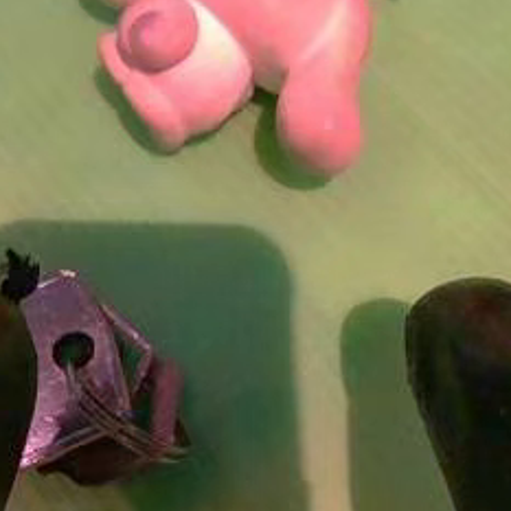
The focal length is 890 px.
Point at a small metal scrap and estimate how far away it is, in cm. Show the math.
Location: (108, 422)
Endpoints: (88, 288), (109, 480)
Size in pixels = √((109 − 88)² + (480 − 288)²) = 193 px
True size ≈ 2.7 cm
Distance from the camera = focal length × true size / size in pixels = 890 × 2.7 / 193 = 12.5 cm
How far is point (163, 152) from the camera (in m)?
0.138
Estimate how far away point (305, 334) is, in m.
0.124
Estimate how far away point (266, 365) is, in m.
0.122
